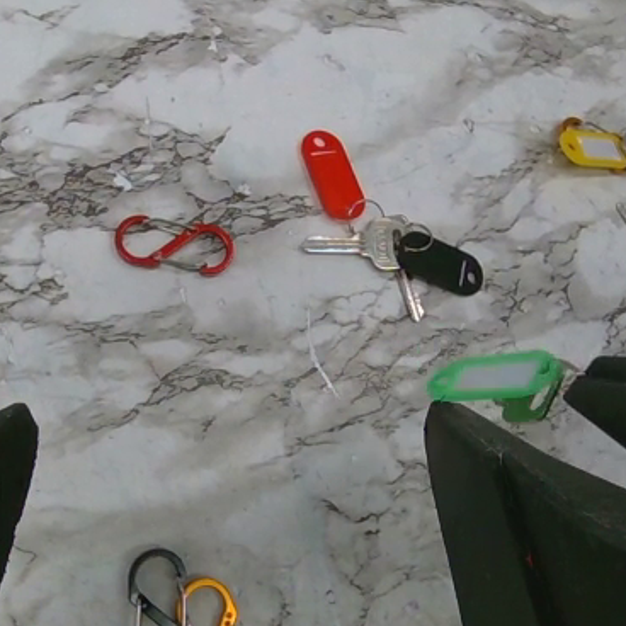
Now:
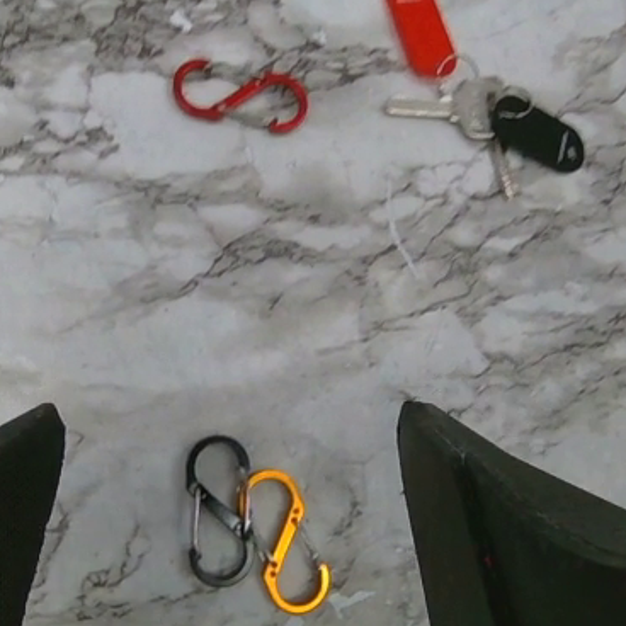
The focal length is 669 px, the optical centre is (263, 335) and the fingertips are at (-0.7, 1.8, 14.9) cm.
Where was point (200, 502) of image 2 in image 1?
[141, 611]
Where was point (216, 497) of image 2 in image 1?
[156, 605]
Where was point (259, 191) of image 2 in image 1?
[192, 326]
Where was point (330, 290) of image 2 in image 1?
[257, 411]
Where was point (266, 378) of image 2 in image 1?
[200, 494]
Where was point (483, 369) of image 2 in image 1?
[398, 476]
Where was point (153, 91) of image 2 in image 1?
[98, 243]
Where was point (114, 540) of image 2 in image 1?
out of view
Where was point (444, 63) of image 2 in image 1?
[355, 206]
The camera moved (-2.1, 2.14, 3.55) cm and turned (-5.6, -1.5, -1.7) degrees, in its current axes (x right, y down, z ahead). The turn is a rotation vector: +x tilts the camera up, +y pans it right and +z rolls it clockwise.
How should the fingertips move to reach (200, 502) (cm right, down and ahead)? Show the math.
Same point in image 1: (141, 611)
Lens distortion: small
Without the rotation = (141, 611) rotated by (5.6, 1.5, 1.7) degrees = (156, 533)
Disparity in x = 156 - 200 = -44 px
Pixels from centre = 156 - 263 = -107 px
Depth = (focal length * move right - pixels from centre * move ahead) / disparity = (669 * (-2.1) - (-107) * 3.55) / (-44) = (-1404.9 - (-379.85)) / (-44) = -1025.05 / (-44) = 23.3 cm
Right of the camera = (x - centre x) * depth / focal length = (200 - 263) * 23.3 / 669 = -2.2 cm
Down from the camera = (y - centre y) * depth / focal length = (502 - 335) * 23.3 / 669 = 5.8 cm
Offset = (right, down, depth) - fingertips = (-2.2, 5.8, 23.3) - (-0.7, 1.8, 14.9) = (-1.5, 4.0, 8.4) cm
Between the fingers? no
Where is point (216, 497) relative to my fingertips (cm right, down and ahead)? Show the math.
Same point in image 1: (156, 605)
Lens distortion: small
Without the rotation = (156, 605) rotated by (5.6, 1.5, 1.7) degrees = (170, 528)
Disparity in x = 170 - 216 = -46 px
Pixels from centre = 170 - 263 = -93 px
Depth = (focal length * move right - pixels from centre * move ahead) / disparity = (669 * (-2.1) - (-93) * 3.55) / (-46) = (-1404.9 - (-330.15)) / (-46) = -1074.75 / (-46) = 23.4 cm
Right of the camera = (x - centre x) * depth / focal length = (216 - 263) * 23.4 / 669 = -1.6 cm
Down from the camera = (y - centre y) * depth / focal length = (497 - 335) * 23.4 / 669 = 5.7 cm
Offset = (right, down, depth) - fingertips = (-1.6, 5.7, 23.4) - (-0.7, 1.8, 14.9) = (-0.9, 3.9, 8.5) cm
Between the fingers? no
